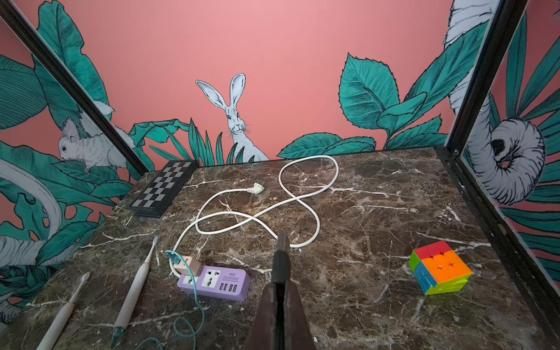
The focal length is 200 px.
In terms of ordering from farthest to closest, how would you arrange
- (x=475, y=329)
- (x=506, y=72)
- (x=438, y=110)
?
1. (x=438, y=110)
2. (x=506, y=72)
3. (x=475, y=329)

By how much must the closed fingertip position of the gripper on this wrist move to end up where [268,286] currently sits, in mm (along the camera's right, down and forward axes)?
(-4, -7, -10)

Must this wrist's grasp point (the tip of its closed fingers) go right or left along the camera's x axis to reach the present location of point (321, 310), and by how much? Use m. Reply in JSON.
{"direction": "right", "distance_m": 0.081}

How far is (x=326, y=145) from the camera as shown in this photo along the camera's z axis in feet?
2.220

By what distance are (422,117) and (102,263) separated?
3.262 feet

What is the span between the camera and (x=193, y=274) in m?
0.412

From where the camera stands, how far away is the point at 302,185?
1.923ft

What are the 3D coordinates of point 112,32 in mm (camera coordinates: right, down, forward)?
(-468, -391, 555)

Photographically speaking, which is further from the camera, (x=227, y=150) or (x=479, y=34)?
(x=227, y=150)

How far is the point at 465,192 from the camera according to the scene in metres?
0.463

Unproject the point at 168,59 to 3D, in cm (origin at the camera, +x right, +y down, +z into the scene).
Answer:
(-32.1, -33.1, 57.7)

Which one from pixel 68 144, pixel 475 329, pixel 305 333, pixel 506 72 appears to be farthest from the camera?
pixel 68 144

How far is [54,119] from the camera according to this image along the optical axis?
635mm

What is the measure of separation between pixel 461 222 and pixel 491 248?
59mm

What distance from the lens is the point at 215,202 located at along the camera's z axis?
0.620m

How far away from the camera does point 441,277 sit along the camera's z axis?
306mm

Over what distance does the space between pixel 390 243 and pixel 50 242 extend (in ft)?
3.205

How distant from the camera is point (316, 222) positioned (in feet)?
1.606

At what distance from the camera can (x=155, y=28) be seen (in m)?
0.529

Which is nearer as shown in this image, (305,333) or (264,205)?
(305,333)

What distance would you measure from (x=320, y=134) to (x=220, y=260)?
466 mm

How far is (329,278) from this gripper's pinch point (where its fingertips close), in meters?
0.344

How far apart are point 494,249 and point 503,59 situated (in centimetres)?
38.0

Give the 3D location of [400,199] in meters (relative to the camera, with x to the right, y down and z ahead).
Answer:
(0.304, 0.043, 0.483)

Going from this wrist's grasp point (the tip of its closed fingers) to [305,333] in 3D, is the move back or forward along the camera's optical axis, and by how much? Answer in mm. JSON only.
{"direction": "back", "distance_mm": 31}

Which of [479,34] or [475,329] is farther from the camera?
[479,34]

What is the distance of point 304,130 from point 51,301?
82.3cm
